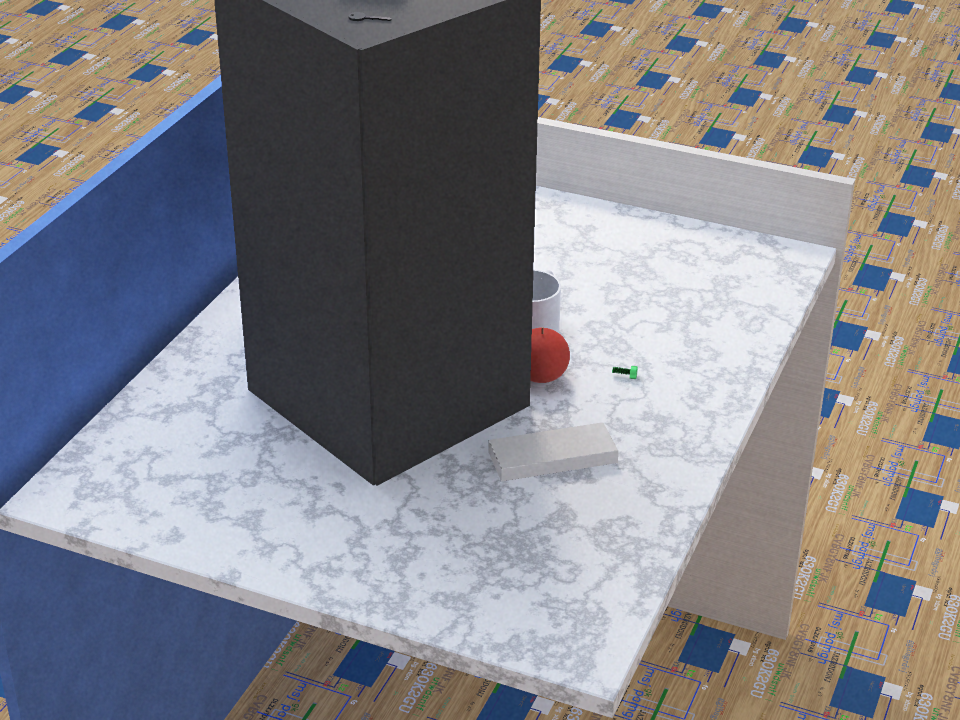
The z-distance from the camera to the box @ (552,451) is 2.27m.
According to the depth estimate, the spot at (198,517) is 2.19m from the camera.
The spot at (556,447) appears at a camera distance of 2.28m.
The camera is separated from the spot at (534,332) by 2.41m.
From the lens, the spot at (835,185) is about 2.69m away.
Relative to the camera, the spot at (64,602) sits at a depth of 2.45m.
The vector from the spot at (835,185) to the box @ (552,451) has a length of 0.73m.
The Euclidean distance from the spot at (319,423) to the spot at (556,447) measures 0.32m.
